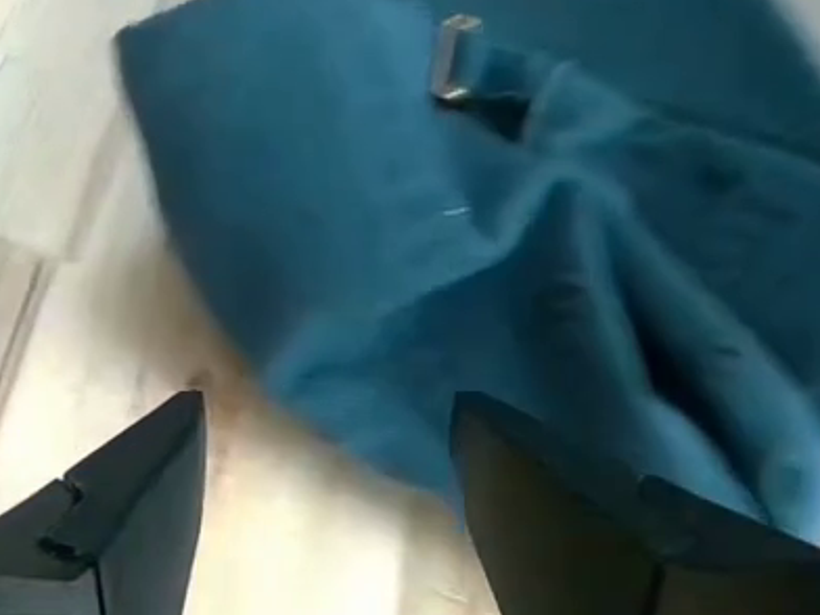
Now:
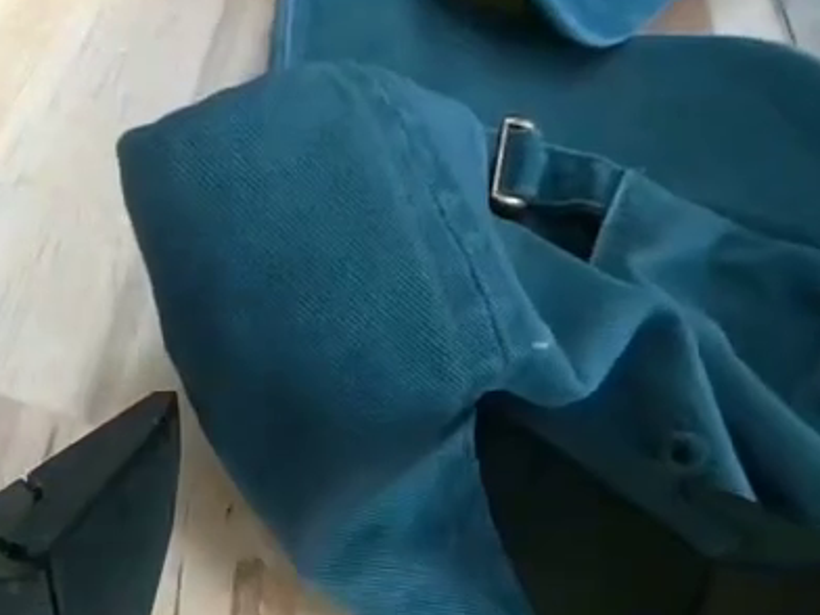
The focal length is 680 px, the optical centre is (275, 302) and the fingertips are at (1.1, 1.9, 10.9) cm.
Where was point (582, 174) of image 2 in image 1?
[516, 70]
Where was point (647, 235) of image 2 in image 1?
[568, 120]
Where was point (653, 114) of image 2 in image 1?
[589, 12]
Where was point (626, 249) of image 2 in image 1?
[549, 132]
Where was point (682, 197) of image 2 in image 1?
[603, 87]
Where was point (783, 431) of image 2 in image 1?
[663, 284]
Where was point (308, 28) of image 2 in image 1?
out of view
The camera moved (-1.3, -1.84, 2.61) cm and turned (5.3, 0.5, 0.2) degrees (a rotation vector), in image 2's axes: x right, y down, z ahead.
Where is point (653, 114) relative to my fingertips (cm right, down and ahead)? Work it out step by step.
In image 1: (589, 12)
Lens distortion: small
Without the rotation = (589, 12) rotated by (-5.3, -0.5, -0.2) degrees = (570, 84)
Parallax in x = 570 - 653 = -83 px
Pixels from centre = 570 - 275 = 295 px
Depth = (focal length × move right - pixels from centre × move ahead) / parallax = (680 × (-1.3) - 295 × 2.61) / (-83) = (-884 - 769.95) / (-83) = -1653.95 / (-83) = 19.9 cm
Right of the camera ≈ 11.2 cm
Down from the camera ≈ -5.6 cm
Offset = (right, down, depth) - fingertips = (11.2, -5.6, 19.9) - (1.1, 1.9, 10.9) = (10.1, -7.5, 9.0) cm
If I closed now, would that point be between the fingertips? no
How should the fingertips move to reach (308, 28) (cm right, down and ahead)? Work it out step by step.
In image 1: out of view, so can't triangulate
Depth by eye ≈ 14.6 cm
Right of the camera = (x - centre x) × depth / focal length = (308 - 275) × 14.6 / 680 = 0.7 cm
Down from the camera = (y - centre y) × depth / focal length = (28 - 302) × 14.6 / 680 = -5.9 cm
Offset = (right, down, depth) - fingertips = (0.7, -5.9, 14.6) - (1.1, 1.9, 10.9) = (-0.4, -7.8, 3.7) cm
If I closed now, would that point be between the fingertips? no
